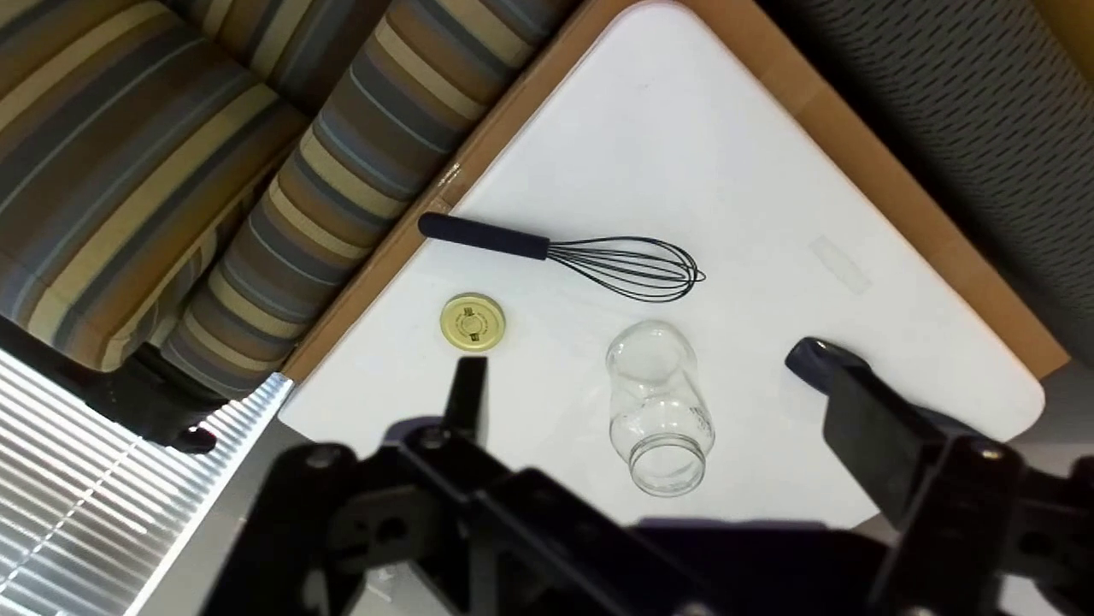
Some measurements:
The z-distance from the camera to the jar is 51 cm.
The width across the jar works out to 8 cm.
